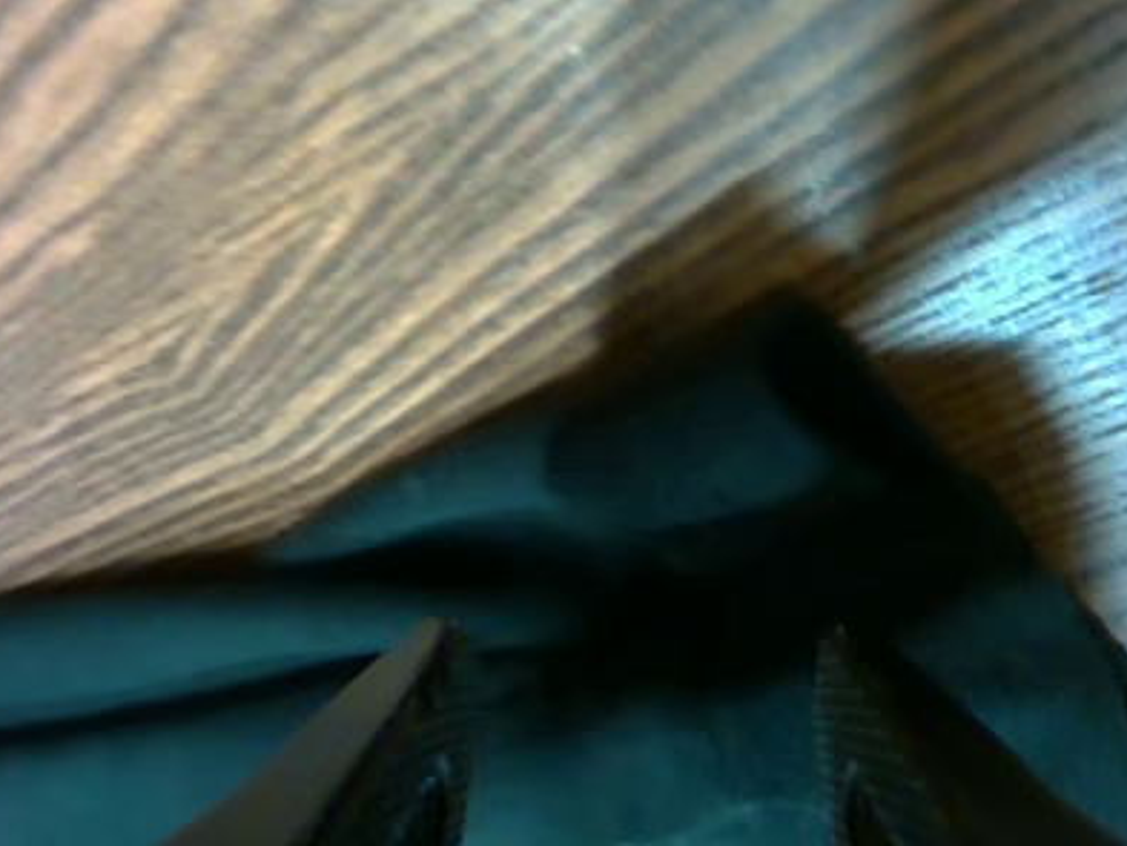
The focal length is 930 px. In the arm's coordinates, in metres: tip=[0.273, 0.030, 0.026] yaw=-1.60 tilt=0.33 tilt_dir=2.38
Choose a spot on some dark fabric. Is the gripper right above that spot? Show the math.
Dark fabric: at (692, 514)
Where the gripper would land: (693, 471)
Error right in the image ≈ 0.000 m
Error up in the image ≈ -0.009 m
Image right, in the arm's axes = (cos(yaw), sin(yaw)) = (cos(-1.60), sin(-1.60)) = (-0.029, -1.000)
Image up, in the arm's axes = (-sin(yaw), cos(yaw)) = (1.000, -0.029)
Move = error right · image right + error up · image up = 0.000 · (-0.029, -1.000) + (-0.009) · (1.000, -0.029) = (-0.009, 0.000) m
Target = tip + move = (0.273, 0.030) + (-0.009, 0.000) = (0.264, 0.030) m
Length of the move = √((-0.009)² + 0.000²) = 0.009 m
Lined up (within 0.02 m)? 0.009 < 0.02, so yes
